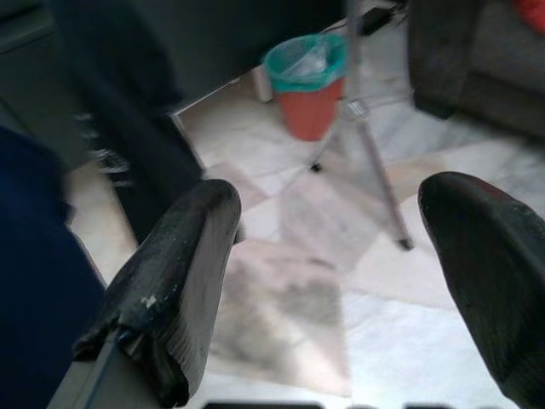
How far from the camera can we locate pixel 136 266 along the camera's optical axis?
0.204 feet

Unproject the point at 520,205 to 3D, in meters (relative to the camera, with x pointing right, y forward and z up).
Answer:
(0.052, 0.072, -0.001)

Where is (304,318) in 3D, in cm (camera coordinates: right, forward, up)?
(7.1, 78.3, -26.5)

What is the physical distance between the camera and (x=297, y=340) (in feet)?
2.474

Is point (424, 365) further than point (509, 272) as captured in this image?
Yes

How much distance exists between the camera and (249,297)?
0.838 meters

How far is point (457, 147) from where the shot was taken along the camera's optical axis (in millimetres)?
1022

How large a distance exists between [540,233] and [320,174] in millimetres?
994

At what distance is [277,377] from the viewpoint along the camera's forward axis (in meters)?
0.713

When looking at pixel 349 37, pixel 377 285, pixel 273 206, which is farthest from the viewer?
pixel 273 206

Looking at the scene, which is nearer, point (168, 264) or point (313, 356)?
point (168, 264)

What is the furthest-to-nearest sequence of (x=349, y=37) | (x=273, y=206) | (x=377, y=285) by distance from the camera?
(x=273, y=206) → (x=377, y=285) → (x=349, y=37)

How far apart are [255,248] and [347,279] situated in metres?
0.250

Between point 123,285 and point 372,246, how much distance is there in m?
0.857

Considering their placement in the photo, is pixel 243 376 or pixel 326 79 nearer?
pixel 243 376

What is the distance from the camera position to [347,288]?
31.87 inches

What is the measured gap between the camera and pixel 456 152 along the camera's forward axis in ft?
3.322

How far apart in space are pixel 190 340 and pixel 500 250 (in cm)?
6.2

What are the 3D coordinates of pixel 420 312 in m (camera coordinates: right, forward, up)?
(0.320, 0.747, -0.241)

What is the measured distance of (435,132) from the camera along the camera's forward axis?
1.085 metres

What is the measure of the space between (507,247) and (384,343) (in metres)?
0.740

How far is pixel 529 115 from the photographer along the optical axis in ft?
2.876

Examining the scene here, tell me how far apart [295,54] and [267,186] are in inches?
17.29
